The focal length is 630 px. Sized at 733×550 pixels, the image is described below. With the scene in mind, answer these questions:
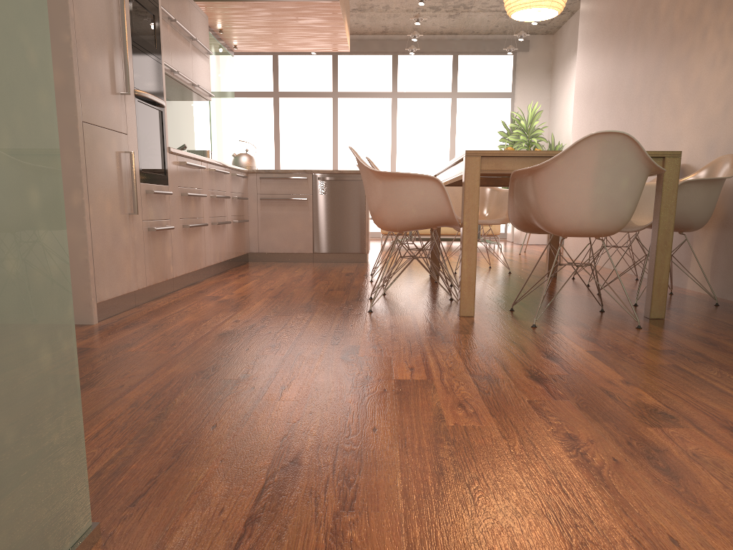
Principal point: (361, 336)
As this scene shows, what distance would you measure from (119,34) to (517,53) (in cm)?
902

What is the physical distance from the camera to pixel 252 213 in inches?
246

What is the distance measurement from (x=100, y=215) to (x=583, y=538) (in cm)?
265

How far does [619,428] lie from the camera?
1.58 metres

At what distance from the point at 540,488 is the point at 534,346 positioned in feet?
4.40

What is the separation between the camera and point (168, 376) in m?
2.04

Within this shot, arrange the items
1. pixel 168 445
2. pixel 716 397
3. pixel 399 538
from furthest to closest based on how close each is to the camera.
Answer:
pixel 716 397 → pixel 168 445 → pixel 399 538

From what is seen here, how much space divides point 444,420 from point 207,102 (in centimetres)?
1065

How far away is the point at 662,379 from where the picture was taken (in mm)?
2032

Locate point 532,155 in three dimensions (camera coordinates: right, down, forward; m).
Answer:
(0.82, -0.87, 3.03)

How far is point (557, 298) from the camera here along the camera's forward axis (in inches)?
153

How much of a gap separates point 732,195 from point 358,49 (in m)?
8.24

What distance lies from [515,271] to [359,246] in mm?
1589

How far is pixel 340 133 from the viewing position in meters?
11.0

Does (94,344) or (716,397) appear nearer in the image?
(716,397)

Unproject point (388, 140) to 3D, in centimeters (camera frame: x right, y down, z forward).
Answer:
(46, -340, 1098)

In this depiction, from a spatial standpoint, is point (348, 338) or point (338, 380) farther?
point (348, 338)

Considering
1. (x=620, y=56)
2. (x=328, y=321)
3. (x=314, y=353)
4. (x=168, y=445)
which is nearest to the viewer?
(x=168, y=445)

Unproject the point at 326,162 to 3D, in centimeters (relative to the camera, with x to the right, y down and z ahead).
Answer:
(-61, -304, 1109)

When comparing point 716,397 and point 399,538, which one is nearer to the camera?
point 399,538

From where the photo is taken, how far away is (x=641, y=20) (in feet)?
17.1

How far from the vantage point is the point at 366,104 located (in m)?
10.9

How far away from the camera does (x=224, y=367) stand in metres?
2.16
